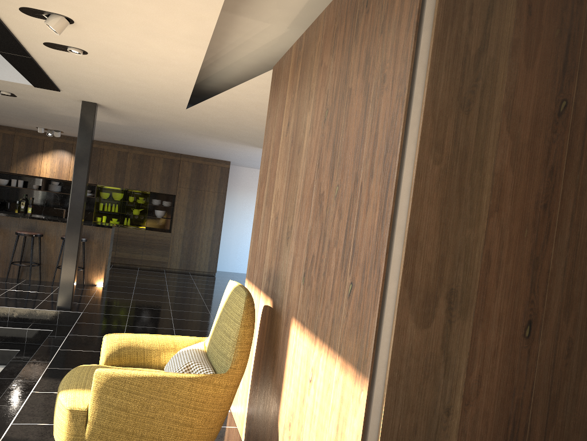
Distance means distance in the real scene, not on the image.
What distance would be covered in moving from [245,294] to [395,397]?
1267mm

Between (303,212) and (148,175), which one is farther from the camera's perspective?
(148,175)

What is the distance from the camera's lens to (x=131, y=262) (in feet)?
37.6

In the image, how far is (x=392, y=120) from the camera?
1787 millimetres

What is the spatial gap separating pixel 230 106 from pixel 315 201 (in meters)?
3.50

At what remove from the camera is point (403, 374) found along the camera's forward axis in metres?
1.74

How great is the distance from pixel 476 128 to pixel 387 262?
56 centimetres

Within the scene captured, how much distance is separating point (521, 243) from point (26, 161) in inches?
439

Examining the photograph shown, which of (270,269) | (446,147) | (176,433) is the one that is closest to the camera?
(446,147)

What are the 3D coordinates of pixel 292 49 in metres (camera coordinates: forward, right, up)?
(3.40, -0.01, 1.19)

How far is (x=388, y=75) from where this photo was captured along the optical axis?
6.12 feet

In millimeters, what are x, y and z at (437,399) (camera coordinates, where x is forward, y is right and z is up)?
(1781, 505, -601)

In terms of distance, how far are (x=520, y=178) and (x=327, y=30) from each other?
1370 mm

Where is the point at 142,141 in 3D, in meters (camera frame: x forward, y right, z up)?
(10.22, -3.04, 1.73)

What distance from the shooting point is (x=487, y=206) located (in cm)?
180

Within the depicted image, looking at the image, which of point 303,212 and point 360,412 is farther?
point 303,212

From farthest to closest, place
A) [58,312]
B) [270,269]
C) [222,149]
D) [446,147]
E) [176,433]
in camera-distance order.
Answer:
[222,149] > [58,312] > [270,269] > [176,433] > [446,147]

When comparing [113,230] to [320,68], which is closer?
[320,68]

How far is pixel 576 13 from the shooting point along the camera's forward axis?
1.86 metres

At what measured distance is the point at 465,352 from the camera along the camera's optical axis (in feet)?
5.91

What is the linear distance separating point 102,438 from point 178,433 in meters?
0.36

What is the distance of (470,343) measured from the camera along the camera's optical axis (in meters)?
1.81

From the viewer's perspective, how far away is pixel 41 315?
252 inches
